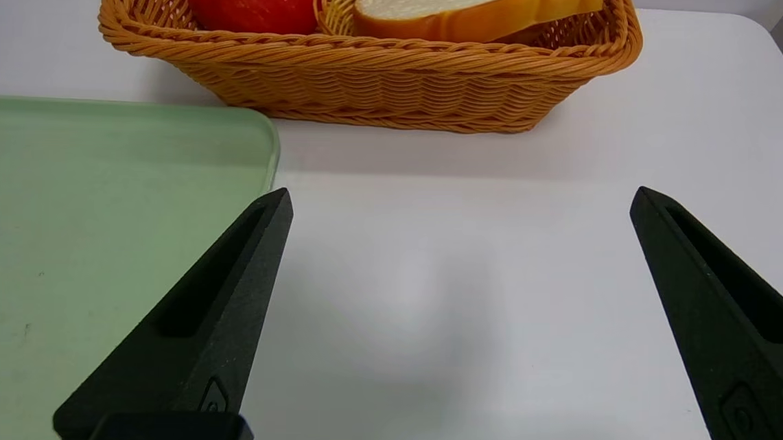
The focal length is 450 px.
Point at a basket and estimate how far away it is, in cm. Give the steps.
Position in the image: (327, 76)
Edge pixels: (128, 52), (639, 52)
Apparent size = 639 - 128 = 511 px
True size: about 26.8 cm
Depth = focal length * true size / apparent size = 450 * 26.8 / 511 = 23.6 cm
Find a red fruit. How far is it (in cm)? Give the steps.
Position in the image: (242, 1)
Edge pixels: (189, 2), (312, 2)
Apparent size = 312 - 189 = 123 px
True size: about 7.3 cm
Depth = focal length * true size / apparent size = 450 * 7.3 / 123 = 26.7 cm
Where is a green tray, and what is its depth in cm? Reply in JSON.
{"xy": [120, 181], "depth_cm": 28.1}
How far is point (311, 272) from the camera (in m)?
0.256
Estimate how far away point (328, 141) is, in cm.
31.5
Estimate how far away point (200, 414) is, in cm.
6.2
